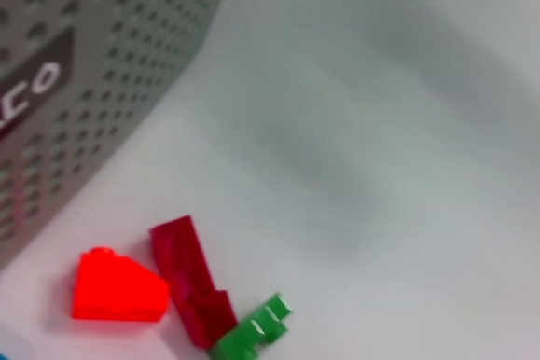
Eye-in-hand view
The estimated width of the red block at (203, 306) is 16 millimetres.
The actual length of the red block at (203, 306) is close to 48 millimetres.
